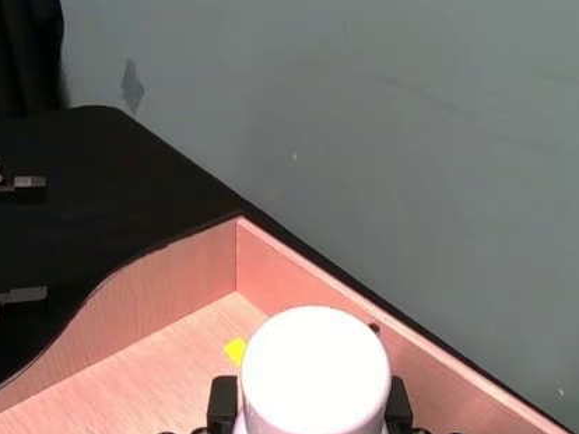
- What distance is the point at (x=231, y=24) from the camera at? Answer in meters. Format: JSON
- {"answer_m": 0.54}
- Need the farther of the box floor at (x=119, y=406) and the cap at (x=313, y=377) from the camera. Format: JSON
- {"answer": "box floor"}
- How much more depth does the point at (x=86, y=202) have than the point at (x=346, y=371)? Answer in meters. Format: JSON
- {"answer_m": 0.46}
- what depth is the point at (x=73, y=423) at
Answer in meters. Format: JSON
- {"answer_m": 0.26}
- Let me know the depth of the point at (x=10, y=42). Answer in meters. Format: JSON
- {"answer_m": 0.85}
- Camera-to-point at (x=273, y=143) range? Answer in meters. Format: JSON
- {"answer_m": 0.55}
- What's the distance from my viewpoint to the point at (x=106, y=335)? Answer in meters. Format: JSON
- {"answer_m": 0.29}
